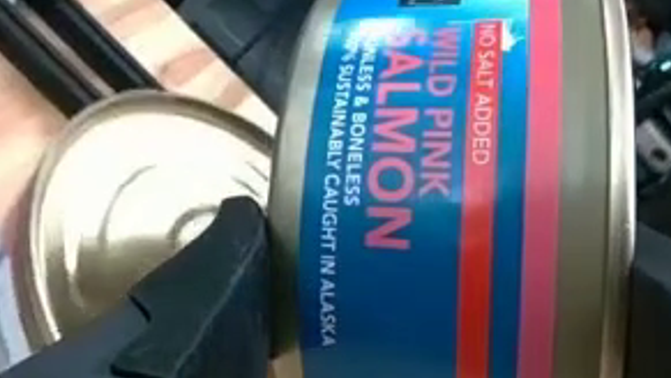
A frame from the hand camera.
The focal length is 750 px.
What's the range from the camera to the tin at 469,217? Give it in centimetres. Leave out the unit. 8.8
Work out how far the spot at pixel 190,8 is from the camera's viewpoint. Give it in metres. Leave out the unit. 1.926
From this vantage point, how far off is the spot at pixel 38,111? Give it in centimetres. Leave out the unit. 48.0
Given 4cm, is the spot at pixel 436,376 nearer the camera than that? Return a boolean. False
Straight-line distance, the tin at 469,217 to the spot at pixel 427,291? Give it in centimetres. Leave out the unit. 1.0
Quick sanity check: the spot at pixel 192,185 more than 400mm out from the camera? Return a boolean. False
